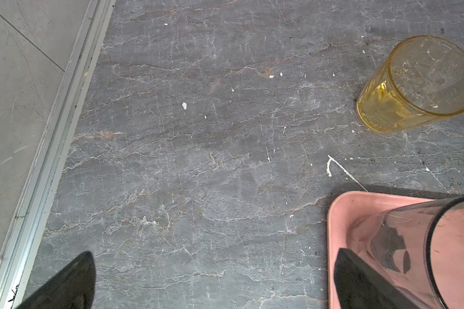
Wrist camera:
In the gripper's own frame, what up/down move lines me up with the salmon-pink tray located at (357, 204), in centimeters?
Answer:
Shift 11 cm down.
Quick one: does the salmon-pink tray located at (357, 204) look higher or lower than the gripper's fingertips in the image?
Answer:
In the image, the salmon-pink tray located at (357, 204) appears higher than the gripper's fingertips.
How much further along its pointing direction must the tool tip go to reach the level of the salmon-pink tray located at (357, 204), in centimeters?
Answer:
The salmon-pink tray located at (357, 204): 16 cm.
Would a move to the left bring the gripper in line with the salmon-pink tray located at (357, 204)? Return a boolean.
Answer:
False
